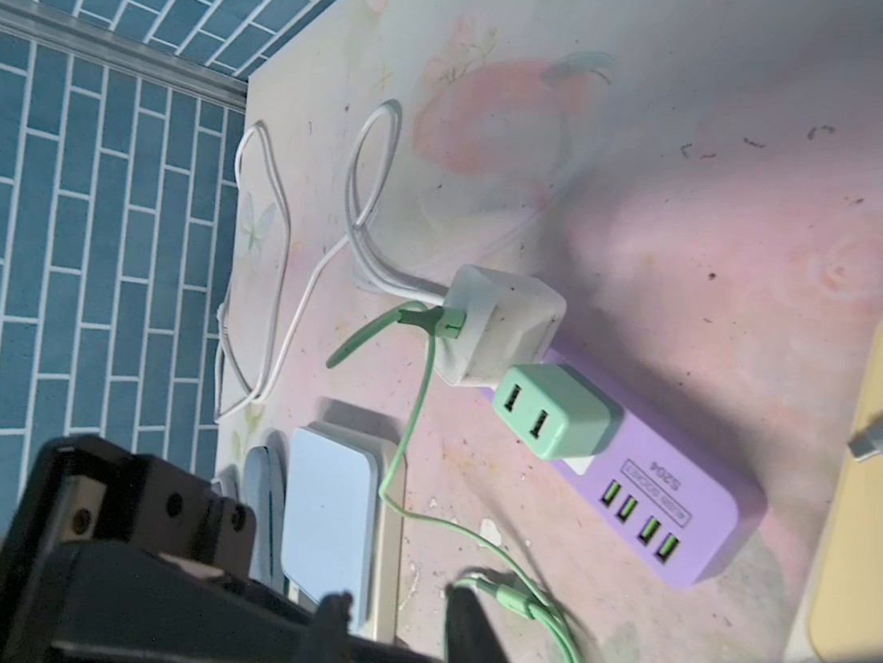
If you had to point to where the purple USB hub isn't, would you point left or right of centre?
Left

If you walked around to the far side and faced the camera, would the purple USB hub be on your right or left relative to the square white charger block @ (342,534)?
Left

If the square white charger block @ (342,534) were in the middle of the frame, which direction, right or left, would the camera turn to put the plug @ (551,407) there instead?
Right

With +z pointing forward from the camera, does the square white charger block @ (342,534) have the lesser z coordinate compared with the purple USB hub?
No

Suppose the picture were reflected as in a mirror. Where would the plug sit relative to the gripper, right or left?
Left

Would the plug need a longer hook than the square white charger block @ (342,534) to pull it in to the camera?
No

